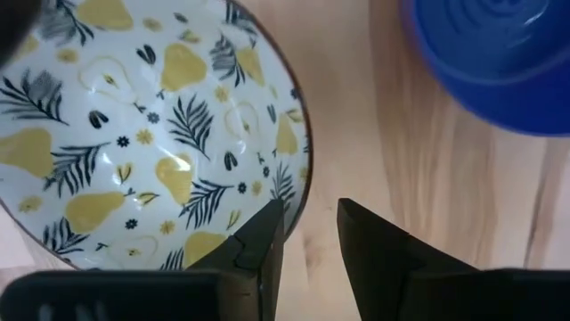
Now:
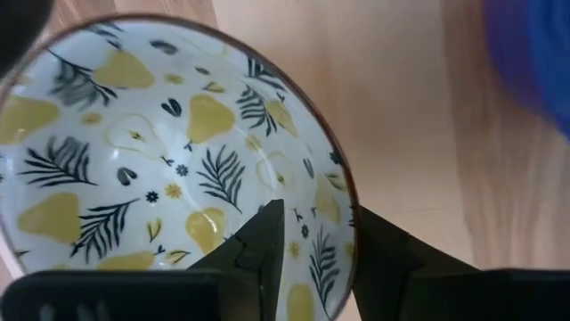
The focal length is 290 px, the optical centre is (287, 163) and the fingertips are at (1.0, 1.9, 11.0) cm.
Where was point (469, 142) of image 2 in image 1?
[387, 98]
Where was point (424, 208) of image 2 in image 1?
[352, 155]
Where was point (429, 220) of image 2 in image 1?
[356, 166]
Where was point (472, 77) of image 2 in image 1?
[389, 41]
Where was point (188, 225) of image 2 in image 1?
[158, 169]
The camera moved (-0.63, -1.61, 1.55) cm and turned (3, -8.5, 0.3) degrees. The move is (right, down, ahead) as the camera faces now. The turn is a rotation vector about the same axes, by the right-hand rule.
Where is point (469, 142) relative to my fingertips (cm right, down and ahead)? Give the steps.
Same point in image 1: (387, 98)
Lens distortion: small
Without the rotation = (387, 98) rotated by (-3, 8.5, -0.3) degrees = (436, 109)
Disparity in x = 436 - 469 = -33 px
Pixels from centre = 436 - 287 = 149 px
Depth = (focal length × move right - pixels from centre × move ahead) / disparity = (290 × (-0.63) - 149 × 1.55) / (-33) = (-182.7 - 230.95) / (-33) = -413.65 / (-33) = 12.5 cm
Right of the camera ≈ 8.0 cm
Down from the camera ≈ -0.9 cm
From the fingertips = (right, down, depth) - fingertips = (8.0, -0.9, 12.5) - (1.0, 1.9, 11.0) = (7.0, -2.8, 1.5) cm
Would the fingertips close on that exact spot? no
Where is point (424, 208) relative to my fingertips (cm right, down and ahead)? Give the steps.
Same point in image 1: (352, 155)
Lens distortion: small
Without the rotation = (352, 155) rotated by (-3, 8.5, -0.3) degrees = (399, 170)
Disparity in y = 170 - 208 = -38 px
Pixels from centre = 170 - 163 = 7 px
Depth = (focal length × move down - pixels from centre × move ahead) / disparity = (290 × (-1.61) - 7 × 1.55) / (-38) = (-466.9 - 10.85) / (-38) = -477.75 / (-38) = 12.6 cm
Right of the camera = (x - centre x) × depth / focal length = (424 - 287) × 12.6 / 290 = 6.0 cm
Down from the camera = (y - centre y) × depth / focal length = (208 - 163) × 12.6 / 290 = 2.0 cm
From the fingertips = (right, down, depth) - fingertips = (6.0, 2.0, 12.6) - (1.0, 1.9, 11.0) = (5.0, 0.1, 1.6) cm
Would the fingertips close on that exact spot? no
